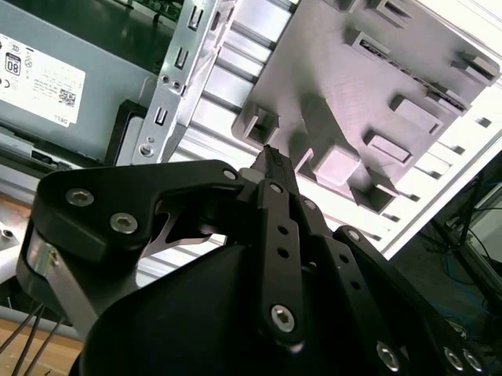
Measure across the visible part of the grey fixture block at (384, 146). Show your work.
Real size ≈ 6.2 cm
Endpoints: (366, 136), (410, 161)
Apparent size = √((410 - 366)² + (161 - 136)²) = 51 px
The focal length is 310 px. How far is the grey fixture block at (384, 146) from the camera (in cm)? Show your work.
Depth = focal length · real size / apparent size = 310 · 6.2 / 51 = 37.7 cm
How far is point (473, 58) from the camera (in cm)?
29.6
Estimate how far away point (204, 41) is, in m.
0.167
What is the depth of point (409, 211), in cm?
42.7
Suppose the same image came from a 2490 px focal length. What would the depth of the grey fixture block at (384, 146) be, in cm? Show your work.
Depth = focal length · real size / apparent size = 2490 · 6.2 / 51 = 302.7 cm
